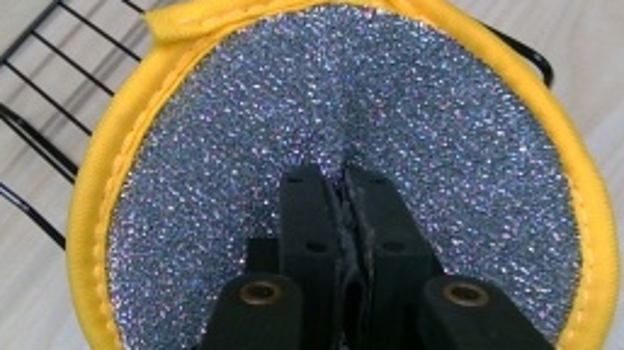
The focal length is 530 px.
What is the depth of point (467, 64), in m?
0.113
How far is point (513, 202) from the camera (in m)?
0.116
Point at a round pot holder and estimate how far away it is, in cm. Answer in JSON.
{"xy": [319, 66], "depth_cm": 11.4}
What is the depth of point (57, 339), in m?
0.218
